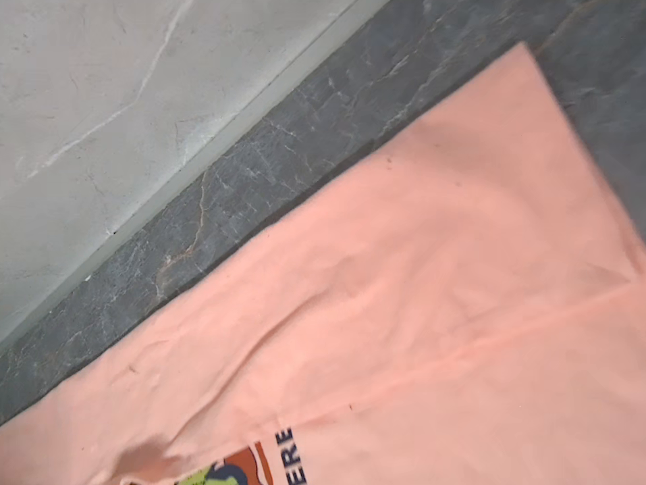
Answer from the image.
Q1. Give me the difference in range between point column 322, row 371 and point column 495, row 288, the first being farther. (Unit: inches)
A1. Around 2 in

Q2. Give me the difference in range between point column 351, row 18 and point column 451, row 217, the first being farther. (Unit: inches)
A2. Around 3 in

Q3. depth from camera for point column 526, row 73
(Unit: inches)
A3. Around 10 in

